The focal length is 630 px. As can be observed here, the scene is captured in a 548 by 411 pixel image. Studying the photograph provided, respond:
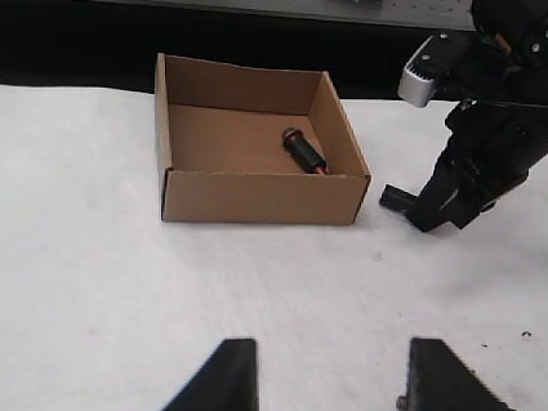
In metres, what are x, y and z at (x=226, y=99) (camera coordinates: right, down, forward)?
(-0.042, -0.095, 0.579)

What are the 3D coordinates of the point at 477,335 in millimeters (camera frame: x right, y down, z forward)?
(145, 93, 442)

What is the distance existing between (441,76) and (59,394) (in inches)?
11.79

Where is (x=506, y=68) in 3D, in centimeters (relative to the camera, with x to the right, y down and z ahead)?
(15.4, -9.1, 41.4)

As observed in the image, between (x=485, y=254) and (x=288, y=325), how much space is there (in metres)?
0.191

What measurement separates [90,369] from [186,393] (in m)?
0.298

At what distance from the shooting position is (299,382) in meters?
0.388

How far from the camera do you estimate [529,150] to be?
0.427 m

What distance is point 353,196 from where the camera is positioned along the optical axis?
0.480 meters

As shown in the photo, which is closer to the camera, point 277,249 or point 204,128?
point 277,249

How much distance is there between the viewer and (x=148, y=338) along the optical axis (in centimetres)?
39.3

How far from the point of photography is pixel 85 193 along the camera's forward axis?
18.64 inches

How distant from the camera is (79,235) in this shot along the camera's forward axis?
0.444 m

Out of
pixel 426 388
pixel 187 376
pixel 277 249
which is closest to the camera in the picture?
pixel 426 388

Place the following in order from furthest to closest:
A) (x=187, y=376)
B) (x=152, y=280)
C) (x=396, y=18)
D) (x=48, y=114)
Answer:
(x=396, y=18) > (x=48, y=114) > (x=152, y=280) > (x=187, y=376)

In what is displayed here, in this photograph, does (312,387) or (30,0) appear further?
(30,0)

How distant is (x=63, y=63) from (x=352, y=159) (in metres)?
0.295

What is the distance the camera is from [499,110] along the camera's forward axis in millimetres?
422

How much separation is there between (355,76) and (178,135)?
253 millimetres

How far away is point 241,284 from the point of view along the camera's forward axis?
1.436 feet

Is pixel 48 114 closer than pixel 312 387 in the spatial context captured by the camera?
No

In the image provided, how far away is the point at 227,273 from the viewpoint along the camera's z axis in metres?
0.442

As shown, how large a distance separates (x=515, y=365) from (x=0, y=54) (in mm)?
503
